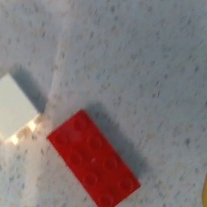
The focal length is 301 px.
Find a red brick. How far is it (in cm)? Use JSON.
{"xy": [93, 160], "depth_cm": 19.8}
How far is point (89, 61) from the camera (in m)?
0.23
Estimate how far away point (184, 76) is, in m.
0.22
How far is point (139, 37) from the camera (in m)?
0.23
